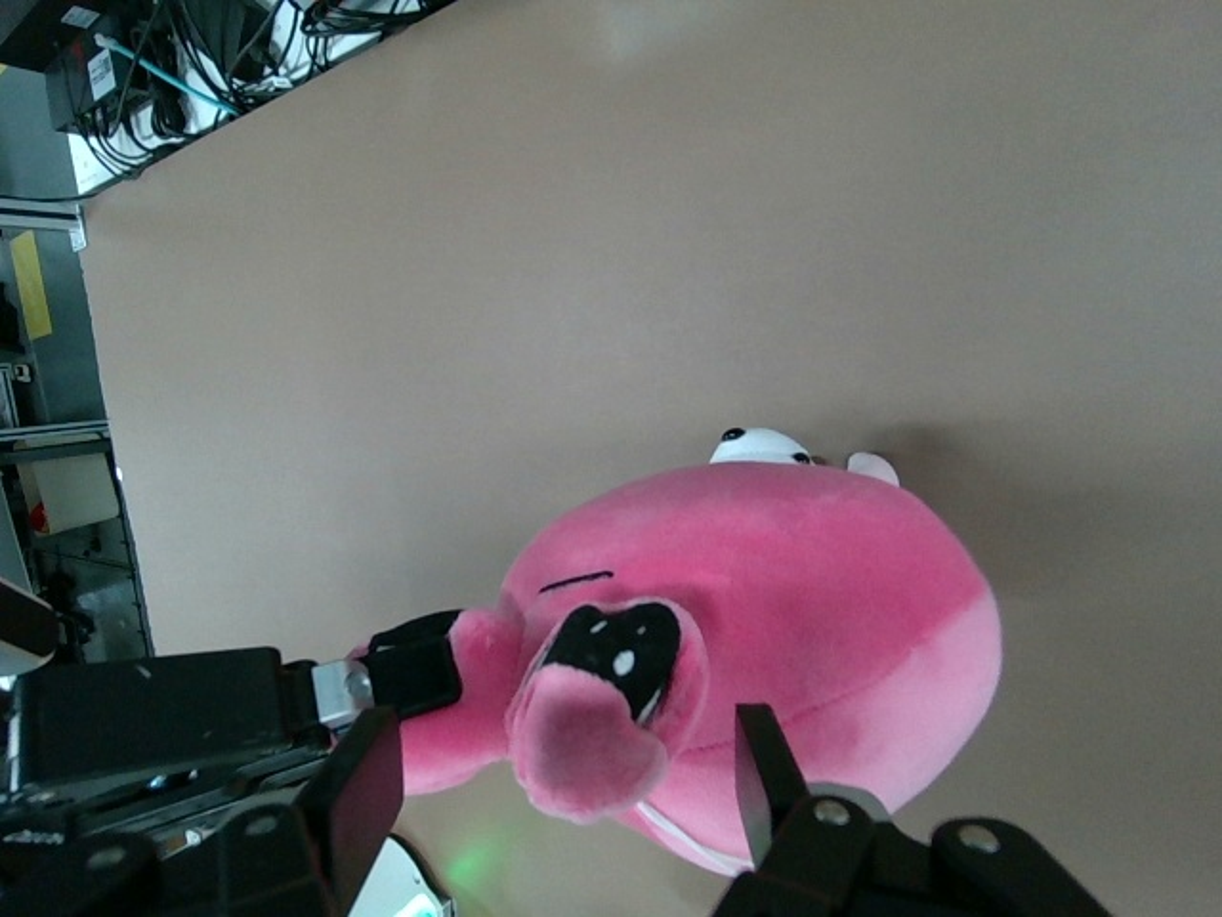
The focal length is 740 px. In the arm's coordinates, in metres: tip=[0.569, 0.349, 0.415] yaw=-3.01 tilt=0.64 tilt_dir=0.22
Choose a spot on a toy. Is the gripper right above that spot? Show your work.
Toy: pixel (760, 574)
Spot straight below the gripper: (614, 698)
Offset right in the picture: about 0.014 m
Offset up in the picture: about 0.020 m
Picture right, in the arm's axes = (cos(yaw), sin(yaw)) = (cos(-3.01), sin(-3.01)) = (-0.991, -0.131)
Picture up, in the arm's axes = (-sin(yaw), cos(yaw)) = (0.131, -0.991)
Move = offset right * picture right + offset up * picture up = 0.014 * (-0.991, -0.131) + 0.020 * (0.131, -0.991) = (-0.011, -0.022) m
Target = tip + move = (0.569, 0.349) + (-0.011, -0.022) = (0.558, 0.327) m
Length of the move = sqrt((-0.011)^2 + (-0.022)^2) = 0.025 m
Lined up (within 0.02 m)? 0.025 >= 0.02, so no
